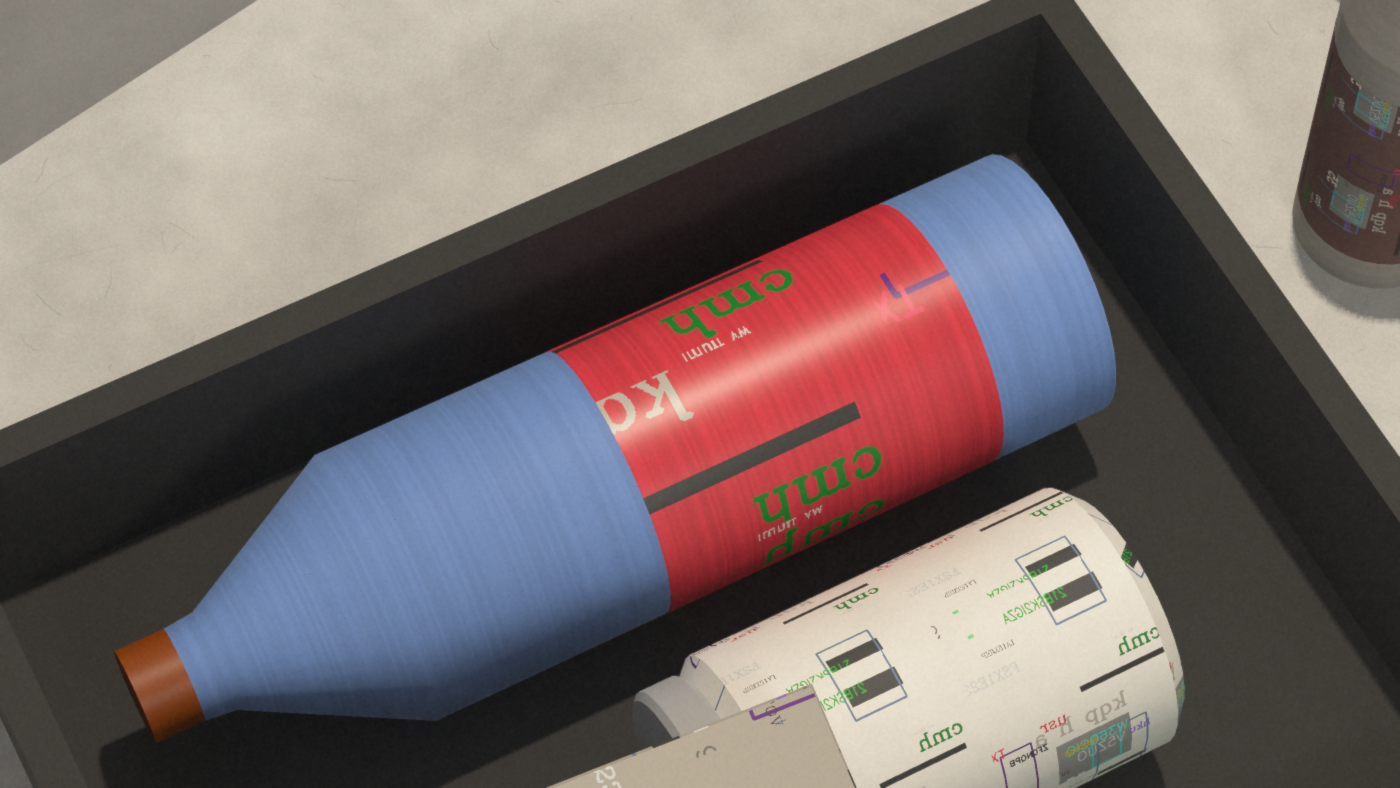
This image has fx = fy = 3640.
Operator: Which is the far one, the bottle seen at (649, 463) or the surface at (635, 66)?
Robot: the surface at (635, 66)
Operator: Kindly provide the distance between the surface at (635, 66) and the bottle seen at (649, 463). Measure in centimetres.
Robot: 22.3 centimetres
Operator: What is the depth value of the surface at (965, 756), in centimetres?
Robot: 103.8 centimetres
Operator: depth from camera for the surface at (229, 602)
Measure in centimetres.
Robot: 107.2 centimetres
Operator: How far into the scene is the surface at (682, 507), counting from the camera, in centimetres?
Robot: 107.6 centimetres
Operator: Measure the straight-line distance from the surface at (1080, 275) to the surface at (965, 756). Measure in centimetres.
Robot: 16.0 centimetres
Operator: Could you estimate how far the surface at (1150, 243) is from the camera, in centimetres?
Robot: 116.4 centimetres
